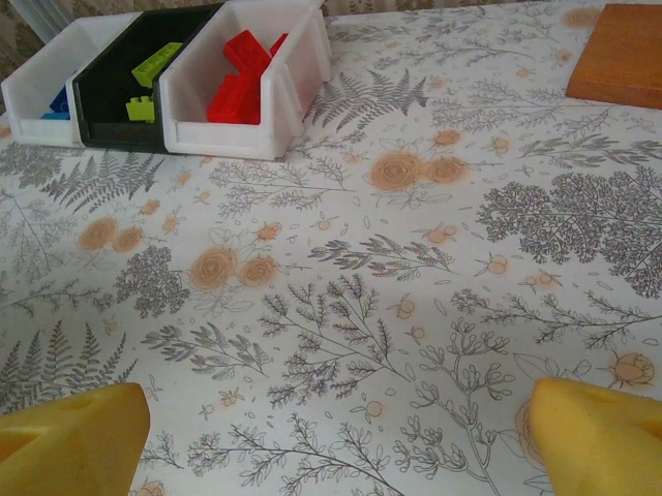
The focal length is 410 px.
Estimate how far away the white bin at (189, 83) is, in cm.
42.0
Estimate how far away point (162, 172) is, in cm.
42.4
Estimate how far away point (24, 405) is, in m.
0.30
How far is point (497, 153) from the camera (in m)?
0.33
